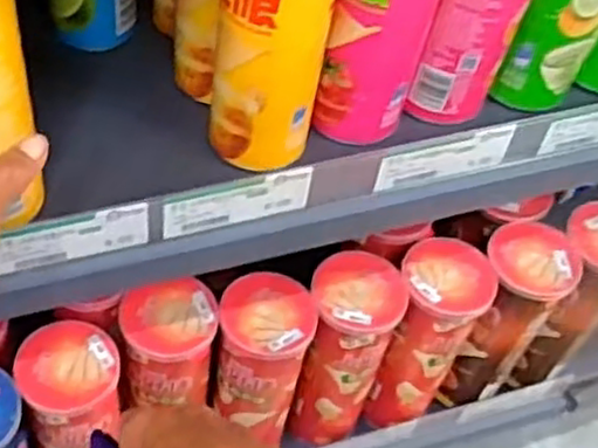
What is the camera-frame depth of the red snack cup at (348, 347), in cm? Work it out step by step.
Opposite edges: (362, 250), (331, 443)
Real size across the view ≈ 16.1 cm
Apparent size = sqrt((362 - 331)^2 + (443 - 250)^2) = 195 px
Focal length ≈ 830 px
Distance = focal length * real size / apparent size = 830 * 16.1 / 195 = 68.5 cm
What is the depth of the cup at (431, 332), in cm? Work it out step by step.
Opposite edges: (455, 238), (408, 421)
Real size across the view ≈ 15.8 cm
Apparent size = sqrt((455 - 408)^2 + (421 - 238)^2) = 189 px
Distance = focal length * real size / apparent size = 830 * 15.8 / 189 = 69.4 cm
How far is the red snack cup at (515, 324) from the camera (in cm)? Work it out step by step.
Opposite edges: (531, 221), (471, 402)
Real size across the view ≈ 16.3 cm
Apparent size = sqrt((531 - 471)^2 + (402 - 221)^2) = 191 px
Distance = focal length * real size / apparent size = 830 * 16.3 / 191 = 70.8 cm
